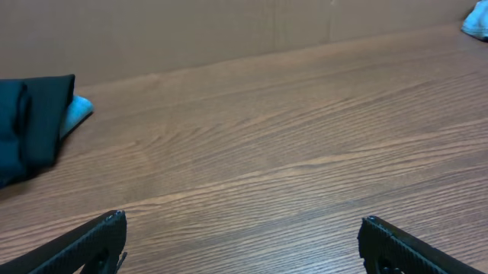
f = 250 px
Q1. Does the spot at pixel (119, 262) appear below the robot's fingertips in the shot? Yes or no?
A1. Yes.

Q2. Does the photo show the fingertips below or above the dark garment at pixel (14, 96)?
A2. Below.

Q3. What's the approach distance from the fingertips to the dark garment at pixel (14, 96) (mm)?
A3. 251 mm.

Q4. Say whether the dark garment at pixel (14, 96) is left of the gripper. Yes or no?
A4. Yes.

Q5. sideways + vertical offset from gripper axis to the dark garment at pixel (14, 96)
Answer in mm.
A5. Left: 311 mm, down: 23 mm.

